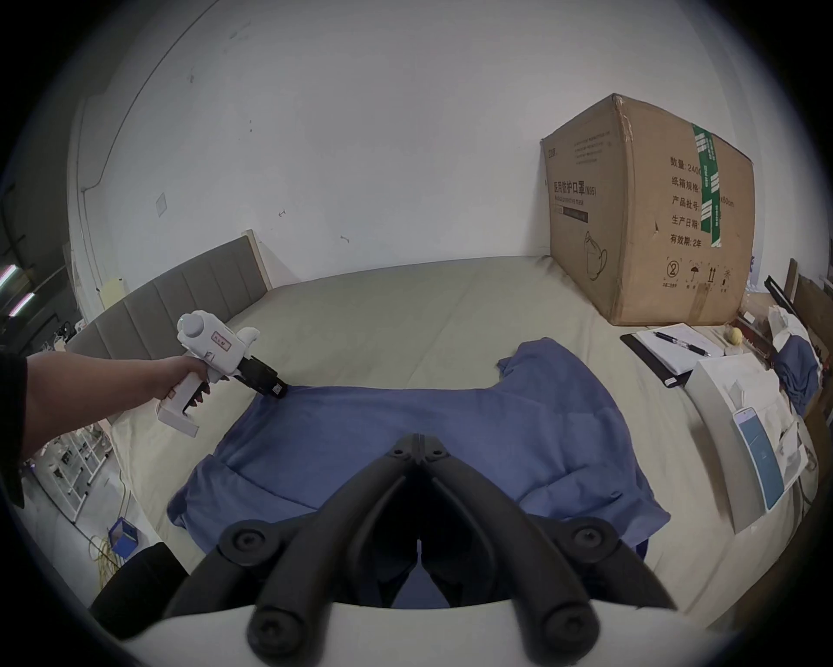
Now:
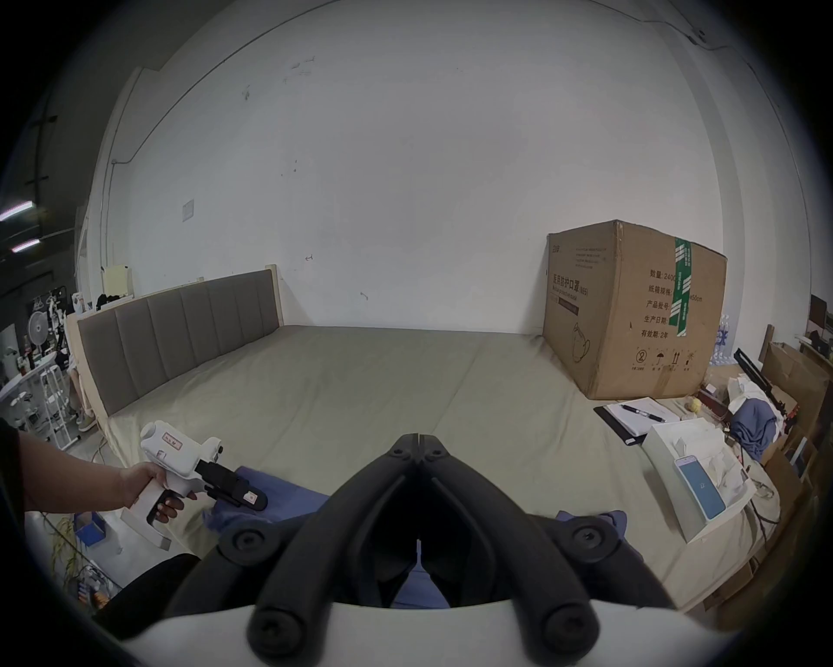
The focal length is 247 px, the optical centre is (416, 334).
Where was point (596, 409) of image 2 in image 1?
[623, 338]
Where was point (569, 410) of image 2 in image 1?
[589, 337]
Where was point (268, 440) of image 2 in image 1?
[233, 414]
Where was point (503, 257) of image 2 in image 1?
[492, 170]
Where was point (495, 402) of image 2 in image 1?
[492, 334]
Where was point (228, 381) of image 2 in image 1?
hidden
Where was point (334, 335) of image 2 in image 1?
[318, 287]
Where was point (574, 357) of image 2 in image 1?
[589, 274]
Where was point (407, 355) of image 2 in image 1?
[391, 293]
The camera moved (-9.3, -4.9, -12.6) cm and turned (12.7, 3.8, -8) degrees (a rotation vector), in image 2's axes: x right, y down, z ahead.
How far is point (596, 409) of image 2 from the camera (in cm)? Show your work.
Match in image 1: (623, 338)
Lens distortion: too large to triangulate
Estimated depth: about 52.8 cm
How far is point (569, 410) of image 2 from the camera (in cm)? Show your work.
Match in image 1: (589, 337)
Lens distortion: too large to triangulate
Estimated depth: about 54.5 cm
